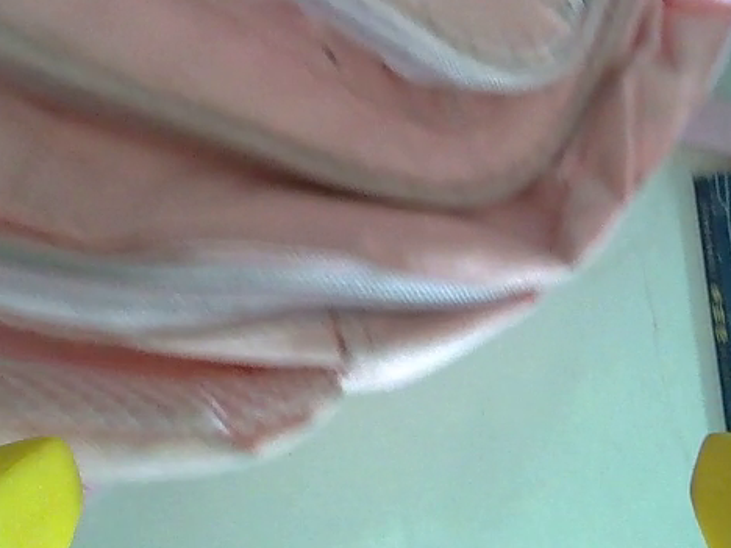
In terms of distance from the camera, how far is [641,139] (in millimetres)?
174

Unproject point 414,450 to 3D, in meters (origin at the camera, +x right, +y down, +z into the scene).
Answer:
(0.016, 0.058, 0.205)

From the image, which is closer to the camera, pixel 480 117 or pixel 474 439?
pixel 480 117

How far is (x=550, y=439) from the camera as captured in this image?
0.759ft

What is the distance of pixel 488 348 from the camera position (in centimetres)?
22.1

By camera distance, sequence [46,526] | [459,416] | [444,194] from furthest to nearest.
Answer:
[459,416] > [444,194] > [46,526]

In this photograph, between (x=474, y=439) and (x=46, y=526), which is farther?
(x=474, y=439)

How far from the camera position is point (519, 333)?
8.97 inches

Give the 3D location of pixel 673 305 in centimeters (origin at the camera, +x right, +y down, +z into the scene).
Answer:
(13.5, 1.4, 26.7)

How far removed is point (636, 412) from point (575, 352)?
0.041 meters

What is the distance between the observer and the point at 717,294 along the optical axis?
27.3 centimetres

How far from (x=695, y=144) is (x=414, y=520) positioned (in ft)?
0.694

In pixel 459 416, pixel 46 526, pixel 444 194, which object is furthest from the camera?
pixel 459 416

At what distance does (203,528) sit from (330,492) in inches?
1.51

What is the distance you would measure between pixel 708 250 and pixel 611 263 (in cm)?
6.0

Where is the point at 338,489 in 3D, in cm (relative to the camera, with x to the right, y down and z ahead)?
(-0.8, 6.6, 19.3)

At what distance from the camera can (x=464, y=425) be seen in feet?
0.704

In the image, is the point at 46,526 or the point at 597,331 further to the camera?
the point at 597,331

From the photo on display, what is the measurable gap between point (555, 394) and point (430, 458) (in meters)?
0.059

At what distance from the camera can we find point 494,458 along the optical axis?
0.220 m

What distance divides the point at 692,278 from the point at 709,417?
62mm

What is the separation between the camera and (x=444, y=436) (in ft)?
0.691

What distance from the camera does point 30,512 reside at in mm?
86
